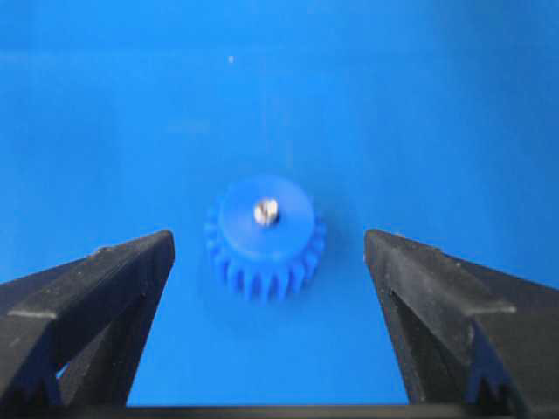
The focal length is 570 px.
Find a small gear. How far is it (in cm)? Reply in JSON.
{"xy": [265, 229], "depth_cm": 28.8}
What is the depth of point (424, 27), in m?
0.416
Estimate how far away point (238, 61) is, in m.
0.393
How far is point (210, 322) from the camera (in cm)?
31.1
